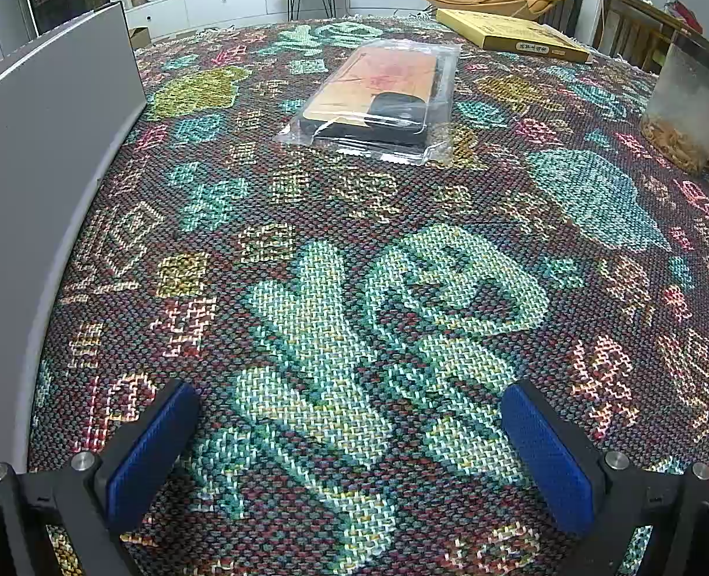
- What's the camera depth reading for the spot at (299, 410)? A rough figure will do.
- 11 cm
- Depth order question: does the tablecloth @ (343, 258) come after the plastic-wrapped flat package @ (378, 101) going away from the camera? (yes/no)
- No
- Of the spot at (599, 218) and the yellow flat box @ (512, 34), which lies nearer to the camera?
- The spot at (599, 218)
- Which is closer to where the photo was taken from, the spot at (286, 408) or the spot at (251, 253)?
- The spot at (286, 408)
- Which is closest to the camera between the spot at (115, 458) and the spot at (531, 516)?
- The spot at (115, 458)
